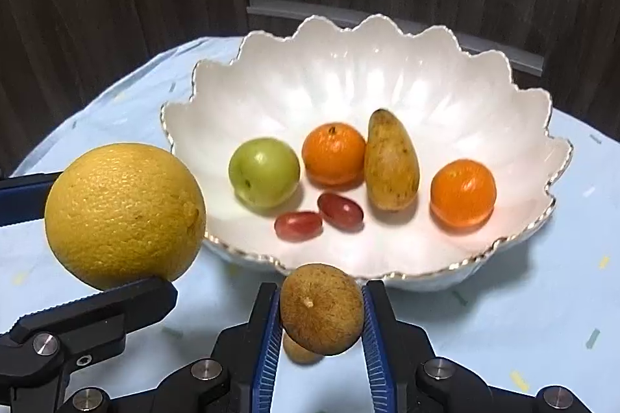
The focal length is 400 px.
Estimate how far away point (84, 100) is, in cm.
87.4
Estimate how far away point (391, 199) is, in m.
0.25
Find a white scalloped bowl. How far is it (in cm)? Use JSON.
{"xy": [460, 103], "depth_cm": 32.6}
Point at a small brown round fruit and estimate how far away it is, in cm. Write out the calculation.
Location: (319, 302)
Edge pixels: (321, 264), (321, 354)
Size in the image = 354 - 264 = 90 px
Real size ≈ 2.6 cm
Depth = focal length * real size / size in the image = 400 * 2.6 / 90 = 11.6 cm
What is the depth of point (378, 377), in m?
0.08
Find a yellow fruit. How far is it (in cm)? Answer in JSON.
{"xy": [124, 214], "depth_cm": 10.7}
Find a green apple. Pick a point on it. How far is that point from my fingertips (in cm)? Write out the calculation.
Where the fingertips would meet: pixel (323, 300), depth ≈ 12.9 cm
Green apple: pixel (261, 167), depth ≈ 25.2 cm
Ahead = object depth - fingertip depth = 25.2 - 12.9 = 12.3 cm
Right of the fingertips ≈ -3.8 cm
Down from the fingertips ≈ -5.1 cm
Total distance = sqrt(ahead^2 + right^2 + down^2) = sqrt(12.3^2 + (-3.8)^2 + (-5.1)^2) = 13.8 cm
